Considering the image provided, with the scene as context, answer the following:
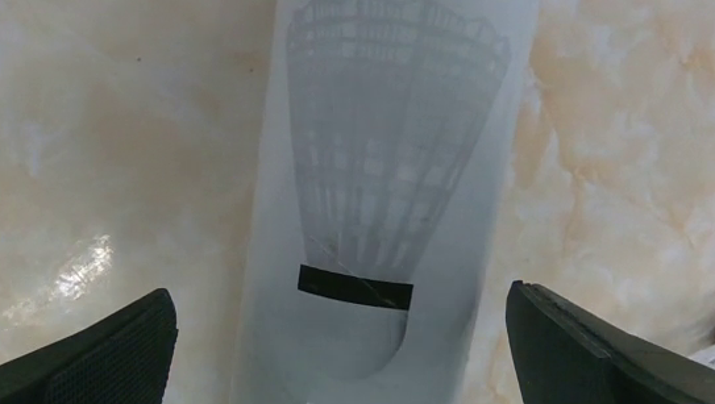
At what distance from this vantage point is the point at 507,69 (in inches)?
5.02

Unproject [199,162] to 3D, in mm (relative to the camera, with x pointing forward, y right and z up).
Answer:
(173, -48, 12)

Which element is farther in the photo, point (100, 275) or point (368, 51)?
point (100, 275)

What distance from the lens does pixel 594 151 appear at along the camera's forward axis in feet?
0.669

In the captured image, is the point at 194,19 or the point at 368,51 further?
the point at 194,19

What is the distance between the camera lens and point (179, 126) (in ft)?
0.556

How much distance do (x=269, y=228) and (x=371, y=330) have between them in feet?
0.111

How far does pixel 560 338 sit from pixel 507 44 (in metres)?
0.063

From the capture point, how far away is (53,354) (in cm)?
9.1

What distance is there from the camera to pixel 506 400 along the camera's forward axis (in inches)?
8.45

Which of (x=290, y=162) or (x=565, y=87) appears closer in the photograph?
(x=290, y=162)

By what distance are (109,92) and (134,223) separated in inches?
1.53

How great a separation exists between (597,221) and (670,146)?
3.9 cm

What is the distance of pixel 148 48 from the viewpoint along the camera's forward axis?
16.4 cm

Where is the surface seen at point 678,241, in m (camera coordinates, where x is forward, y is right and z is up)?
(0.220, 0.124, -0.015)

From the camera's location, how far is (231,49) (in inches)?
6.65

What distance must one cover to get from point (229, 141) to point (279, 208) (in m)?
0.052

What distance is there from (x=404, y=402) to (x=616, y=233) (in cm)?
12.2

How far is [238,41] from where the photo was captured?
169 millimetres

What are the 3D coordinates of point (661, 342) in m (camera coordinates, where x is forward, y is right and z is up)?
(0.227, 0.122, -0.057)

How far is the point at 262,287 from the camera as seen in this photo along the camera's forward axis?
0.442 ft

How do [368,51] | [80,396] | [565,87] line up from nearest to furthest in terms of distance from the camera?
[80,396], [368,51], [565,87]

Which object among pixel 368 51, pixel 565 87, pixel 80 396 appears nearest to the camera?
pixel 80 396
